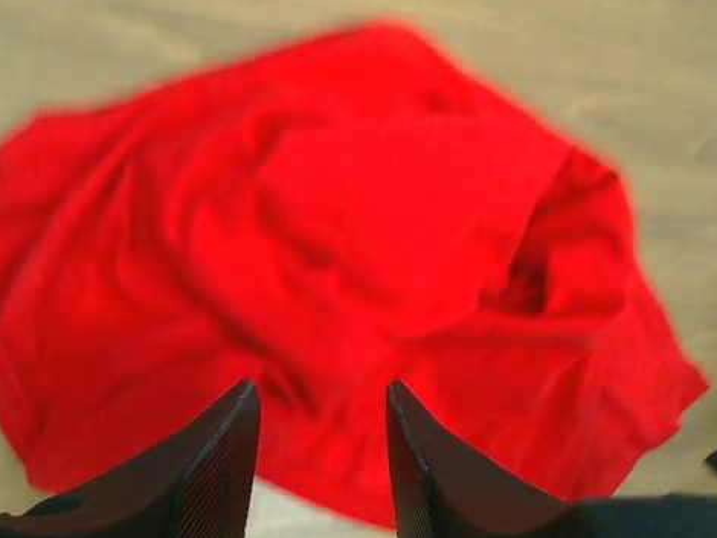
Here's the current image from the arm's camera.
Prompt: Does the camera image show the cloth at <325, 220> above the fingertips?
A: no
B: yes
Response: B

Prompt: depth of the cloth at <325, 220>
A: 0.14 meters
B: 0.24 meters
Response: B

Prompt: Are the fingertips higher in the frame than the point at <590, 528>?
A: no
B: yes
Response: B

